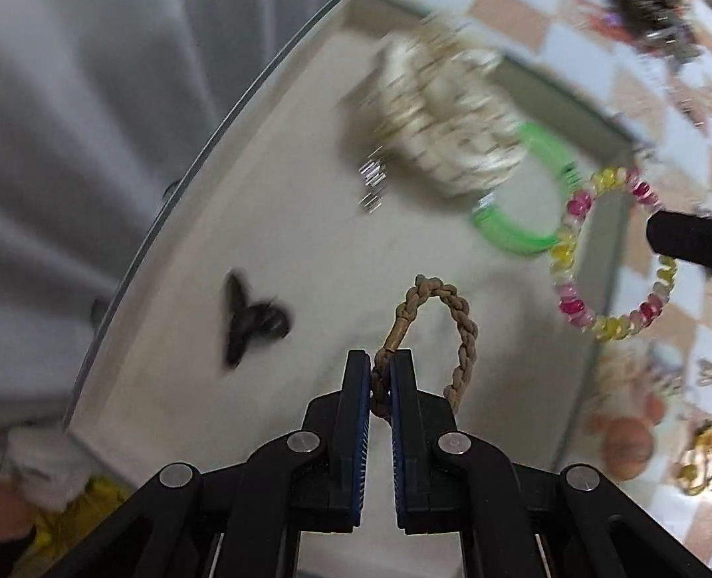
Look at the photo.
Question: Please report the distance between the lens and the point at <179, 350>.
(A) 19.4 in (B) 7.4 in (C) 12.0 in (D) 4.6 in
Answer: B

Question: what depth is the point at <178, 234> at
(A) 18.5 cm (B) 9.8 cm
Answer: A

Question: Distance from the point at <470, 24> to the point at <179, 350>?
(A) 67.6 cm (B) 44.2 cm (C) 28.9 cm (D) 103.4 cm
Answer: C

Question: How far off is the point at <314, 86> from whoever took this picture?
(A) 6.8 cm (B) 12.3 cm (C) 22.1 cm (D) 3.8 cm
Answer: C

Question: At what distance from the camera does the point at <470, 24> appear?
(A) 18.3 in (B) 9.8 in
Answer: B

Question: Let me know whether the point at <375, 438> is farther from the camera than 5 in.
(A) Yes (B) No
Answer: A

